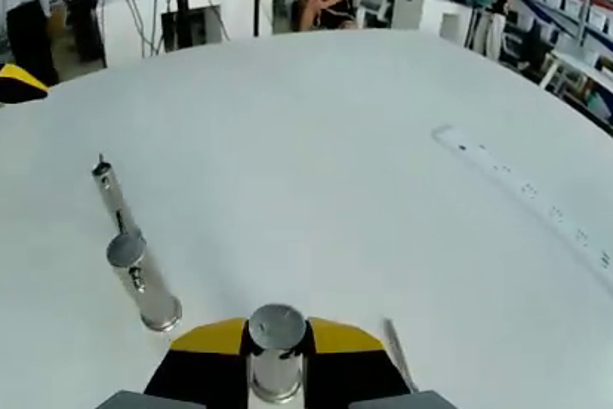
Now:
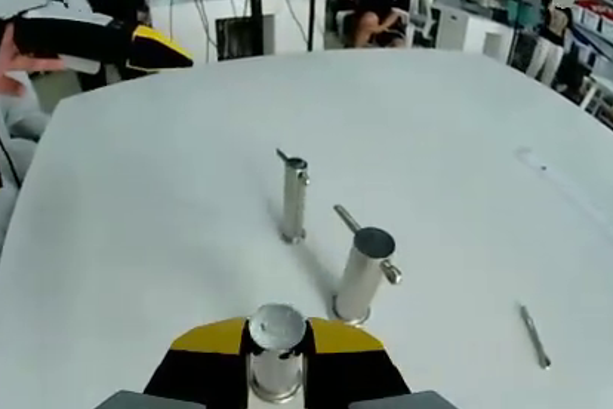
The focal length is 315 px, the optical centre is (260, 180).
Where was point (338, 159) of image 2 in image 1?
[204, 154]
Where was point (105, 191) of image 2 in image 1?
[2, 200]
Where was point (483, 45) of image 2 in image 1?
[440, 25]
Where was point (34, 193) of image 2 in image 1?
out of view
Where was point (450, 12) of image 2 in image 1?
out of view
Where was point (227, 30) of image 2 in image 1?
[175, 21]
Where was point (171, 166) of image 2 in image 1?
[54, 173]
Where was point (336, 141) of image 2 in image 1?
[210, 135]
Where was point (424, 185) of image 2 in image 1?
[291, 177]
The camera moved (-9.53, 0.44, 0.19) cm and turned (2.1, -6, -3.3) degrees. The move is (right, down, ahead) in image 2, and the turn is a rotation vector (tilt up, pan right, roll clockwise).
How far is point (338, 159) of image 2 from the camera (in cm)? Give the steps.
Match in image 1: (204, 154)
Lens distortion: small
With the camera's turn undone = (204, 154) rotated by (-2.1, 6, 3.3) degrees = (239, 164)
Parallax in x = 239 - 338 = -99 px
Pixels from centre = 239 - 260 = -21 px
Depth = (focal length × move right - pixels from centre × move ahead) / parallax = (315 × (-9.53) - (-21) × 0.19) / (-99) = (-3001.95 - (-3.99)) / (-99) = -2997.96 / (-99) = 30.3 cm
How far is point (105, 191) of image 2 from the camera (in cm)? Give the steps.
Match in image 1: (2, 200)
Lens distortion: too large to triangulate
Depth ≈ 26.0 cm
